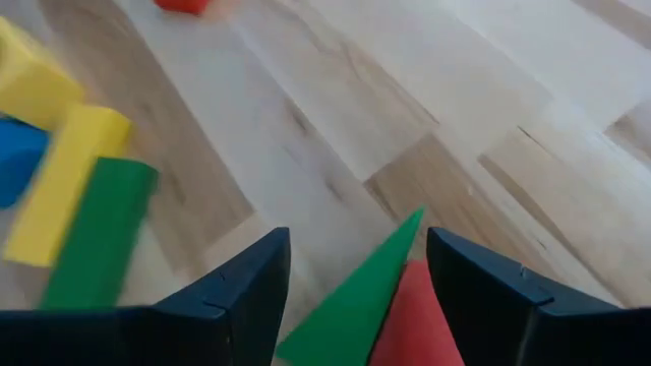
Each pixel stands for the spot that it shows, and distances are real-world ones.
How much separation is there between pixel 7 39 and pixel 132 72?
0.05m

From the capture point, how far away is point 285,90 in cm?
16.3

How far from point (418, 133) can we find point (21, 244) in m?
0.18

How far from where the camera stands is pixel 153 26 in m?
0.19

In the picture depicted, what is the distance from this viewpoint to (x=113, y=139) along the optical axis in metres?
0.16

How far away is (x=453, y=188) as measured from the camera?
0.447 ft

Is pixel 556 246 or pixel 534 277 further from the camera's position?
pixel 556 246

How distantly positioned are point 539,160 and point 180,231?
0.16m

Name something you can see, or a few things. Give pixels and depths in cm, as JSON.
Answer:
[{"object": "green block", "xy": [351, 300], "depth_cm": 10.0}, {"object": "red block", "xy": [417, 315], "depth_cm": 12.1}]

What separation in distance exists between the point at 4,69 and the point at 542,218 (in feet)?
0.81

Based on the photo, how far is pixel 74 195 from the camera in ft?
0.47

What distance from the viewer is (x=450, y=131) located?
5.68 inches

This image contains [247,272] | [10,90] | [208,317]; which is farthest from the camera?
[10,90]

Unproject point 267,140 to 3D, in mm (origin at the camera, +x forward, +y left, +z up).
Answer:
(156, 30, 20)

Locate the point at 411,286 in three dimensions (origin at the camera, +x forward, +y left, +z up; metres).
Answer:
(0.126, -0.030, -0.039)

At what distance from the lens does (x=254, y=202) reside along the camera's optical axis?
14.7 centimetres

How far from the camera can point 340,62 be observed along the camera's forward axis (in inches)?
6.45

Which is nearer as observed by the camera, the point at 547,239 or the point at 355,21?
the point at 547,239
